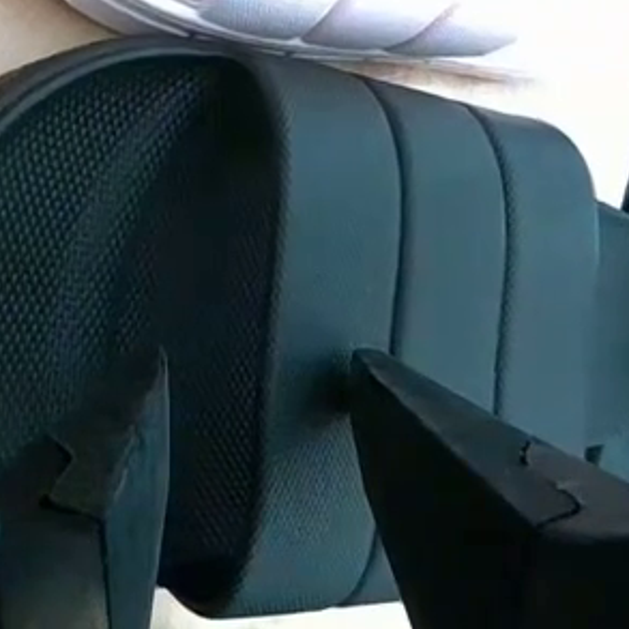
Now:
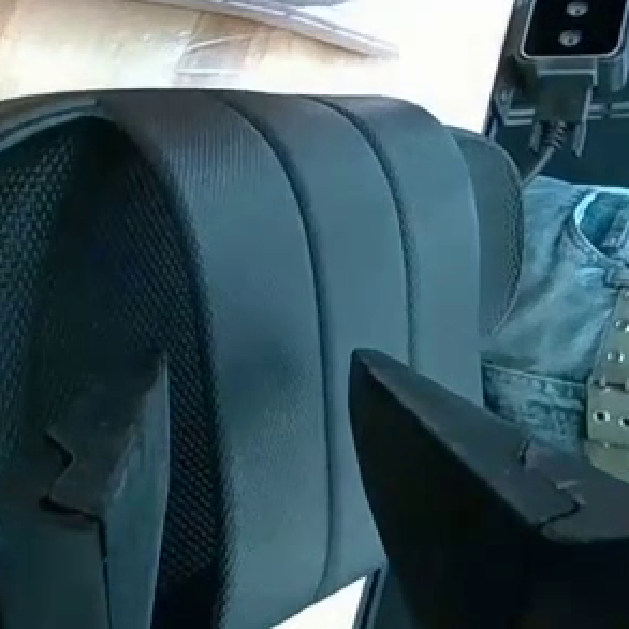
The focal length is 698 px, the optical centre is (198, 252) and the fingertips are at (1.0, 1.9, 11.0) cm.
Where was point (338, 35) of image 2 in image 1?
[478, 70]
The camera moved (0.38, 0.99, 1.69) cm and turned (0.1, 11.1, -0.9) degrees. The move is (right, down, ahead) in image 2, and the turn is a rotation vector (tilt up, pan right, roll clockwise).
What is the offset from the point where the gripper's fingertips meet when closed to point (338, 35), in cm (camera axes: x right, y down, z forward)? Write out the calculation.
Match in image 1: (478, 70)
Lens distortion: small
Without the rotation = (478, 70) rotated by (-0.1, -11.1, 0.9) degrees = (333, 85)
Disparity in y = 85 - 35 = 50 px
Pixels from centre = 85 - 252 = -167 px
Depth = (focal length · move down - pixels from centre · move ahead) / disparity = (698 · 0.99 - (-167) · 1.69) / 50 = (691.02 - (-282.23)) / 50 = 973.25 / 50 = 19.5 cm
Right of the camera = (x - centre x) · depth / focal length = (338 - 198) · 19.5 / 698 = 3.9 cm
Down from the camera = (y - centre y) · depth / focal length = (35 - 252) · 19.5 / 698 = -6.1 cm
From the fingertips = (right, down, depth) - fingertips = (3.9, -6.1, 19.5) - (1.0, 1.9, 11.0) = (2.9, -8.0, 8.5) cm
Would closing now pinch that exact spot? no
